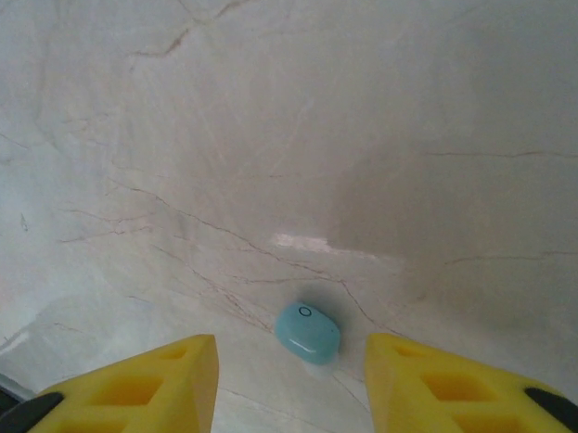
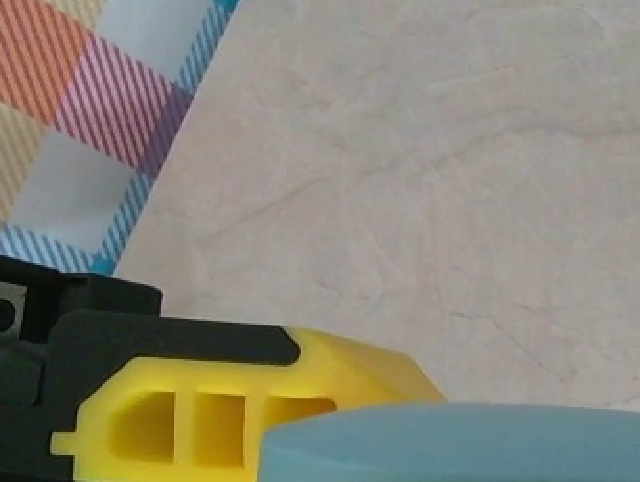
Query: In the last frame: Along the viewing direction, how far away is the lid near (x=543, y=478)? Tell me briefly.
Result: It's roughly 2.3 inches from the lens.
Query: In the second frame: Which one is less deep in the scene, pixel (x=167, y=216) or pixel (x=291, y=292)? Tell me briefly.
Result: Pixel (x=291, y=292) is the nearer one.
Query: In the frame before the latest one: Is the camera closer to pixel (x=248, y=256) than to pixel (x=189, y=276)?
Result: Yes
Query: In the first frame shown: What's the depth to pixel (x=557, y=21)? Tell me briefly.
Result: Close to 2.7 inches.
